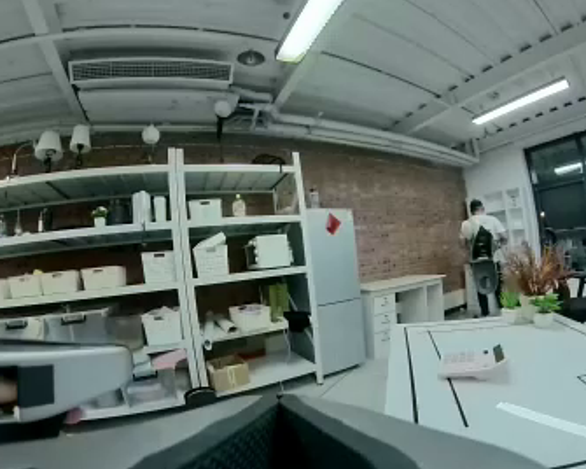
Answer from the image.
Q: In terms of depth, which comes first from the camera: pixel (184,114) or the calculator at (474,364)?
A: the calculator at (474,364)
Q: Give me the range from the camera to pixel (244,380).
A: 1.78 meters
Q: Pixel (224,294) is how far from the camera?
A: 2.41 meters
